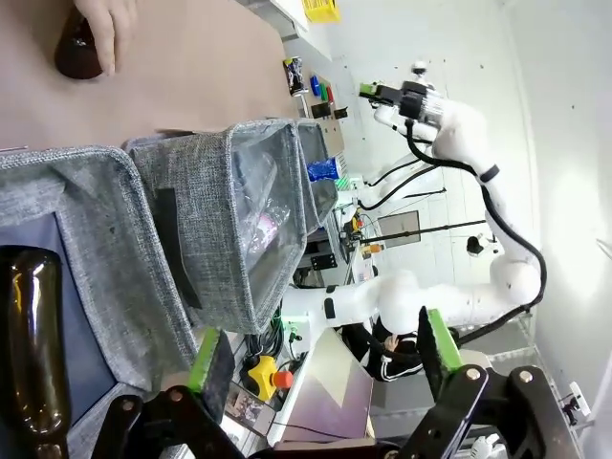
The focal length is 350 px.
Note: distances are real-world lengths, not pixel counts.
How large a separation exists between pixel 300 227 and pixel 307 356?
54.1 centimetres

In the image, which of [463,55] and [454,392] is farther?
[463,55]

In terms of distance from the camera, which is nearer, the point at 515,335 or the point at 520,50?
the point at 520,50

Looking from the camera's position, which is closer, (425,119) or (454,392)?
(454,392)

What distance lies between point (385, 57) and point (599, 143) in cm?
215.2

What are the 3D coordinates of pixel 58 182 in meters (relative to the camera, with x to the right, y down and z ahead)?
(-0.194, -0.041, 0.220)

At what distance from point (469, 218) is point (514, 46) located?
1894 millimetres

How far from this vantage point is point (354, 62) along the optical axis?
10.385 ft

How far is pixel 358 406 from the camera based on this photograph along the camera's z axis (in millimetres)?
1087

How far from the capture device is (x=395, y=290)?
2.899 ft

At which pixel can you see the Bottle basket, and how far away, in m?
(76, 239), 0.240 m

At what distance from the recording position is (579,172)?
209.2cm

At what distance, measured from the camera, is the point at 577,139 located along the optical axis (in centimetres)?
203.8

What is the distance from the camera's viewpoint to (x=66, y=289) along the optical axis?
8.96 inches

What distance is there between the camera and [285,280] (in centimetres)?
48.2

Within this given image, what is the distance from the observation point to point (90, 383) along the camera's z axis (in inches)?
9.03

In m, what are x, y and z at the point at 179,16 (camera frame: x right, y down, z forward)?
(-0.192, -0.329, 0.426)

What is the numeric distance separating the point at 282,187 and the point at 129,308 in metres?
0.357
